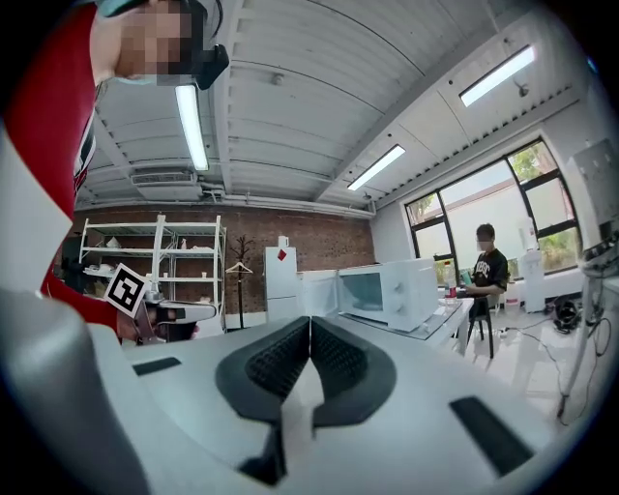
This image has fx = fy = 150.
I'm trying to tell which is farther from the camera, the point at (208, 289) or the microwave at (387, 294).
The more distant is the point at (208, 289).
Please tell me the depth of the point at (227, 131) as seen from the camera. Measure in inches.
It's about 55.3 inches away.
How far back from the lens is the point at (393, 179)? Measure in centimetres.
Maybe 279.6 centimetres.
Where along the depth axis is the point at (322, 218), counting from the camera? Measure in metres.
Looks like 3.538 metres.
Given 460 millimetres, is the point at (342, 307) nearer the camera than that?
no
